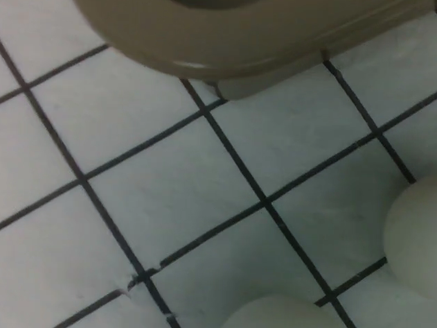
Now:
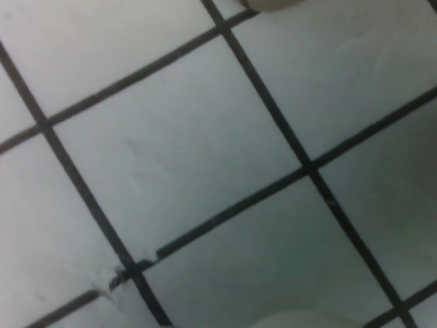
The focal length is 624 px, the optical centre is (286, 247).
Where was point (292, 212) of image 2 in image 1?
[254, 232]
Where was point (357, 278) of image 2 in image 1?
[301, 276]
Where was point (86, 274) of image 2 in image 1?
[111, 279]
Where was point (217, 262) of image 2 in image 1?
[202, 268]
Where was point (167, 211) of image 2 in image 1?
[167, 235]
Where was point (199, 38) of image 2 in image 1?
[188, 118]
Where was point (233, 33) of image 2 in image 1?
[211, 114]
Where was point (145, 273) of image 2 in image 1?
[152, 277]
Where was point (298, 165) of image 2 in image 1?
[257, 200]
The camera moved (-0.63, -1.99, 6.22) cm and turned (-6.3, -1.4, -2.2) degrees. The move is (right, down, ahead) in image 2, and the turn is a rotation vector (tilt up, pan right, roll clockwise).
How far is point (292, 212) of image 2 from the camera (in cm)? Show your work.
Same point in image 1: (254, 232)
Lens distortion: small
With the camera's turn undone = (254, 232) rotated by (6.3, 1.4, 2.2) degrees = (271, 162)
Disparity in y = 162 - 212 = -50 px
Pixels from centre = 162 - 247 = -85 px
Depth = (focal length * move down - pixels from centre * move ahead) / disparity = (624 * (-1.99) - (-85) * 6.22) / (-50) = (-1241.76 - (-528.7)) / (-50) = -713.06 / (-50) = 14.3 cm
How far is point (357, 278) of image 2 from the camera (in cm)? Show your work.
Same point in image 1: (301, 276)
Lens distortion: small
With the camera's turn undone = (301, 276) rotated by (6.3, 1.4, 2.2) degrees = (316, 208)
Disparity in y = 208 - 278 = -70 px
Pixels from centre = 208 - 247 = -39 px
Depth = (focal length * move down - pixels from centre * move ahead) / disparity = (624 * (-1.99) - (-39) * 6.22) / (-70) = (-1241.76 - (-242.58)) / (-70) = -999.18 / (-70) = 14.3 cm
